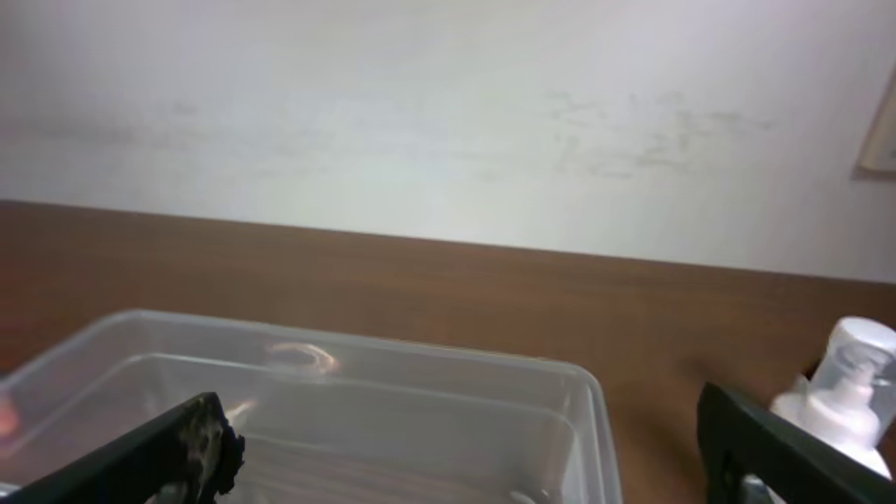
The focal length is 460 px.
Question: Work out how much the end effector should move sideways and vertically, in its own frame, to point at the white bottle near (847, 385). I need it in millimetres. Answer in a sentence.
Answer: It's 185 mm to the right and 71 mm down in the gripper's frame.

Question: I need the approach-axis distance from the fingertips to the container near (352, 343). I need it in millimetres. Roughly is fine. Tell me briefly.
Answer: Around 162 mm to go.

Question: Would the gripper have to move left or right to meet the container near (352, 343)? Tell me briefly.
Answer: My answer: left.

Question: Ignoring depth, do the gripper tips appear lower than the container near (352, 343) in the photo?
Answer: Yes.

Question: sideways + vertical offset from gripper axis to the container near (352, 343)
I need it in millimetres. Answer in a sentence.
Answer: Move the gripper 58 mm to the left and 100 mm down.

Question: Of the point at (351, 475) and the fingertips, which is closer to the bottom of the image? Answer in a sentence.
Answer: The point at (351, 475) is closer to the bottom edge than the fingertips.

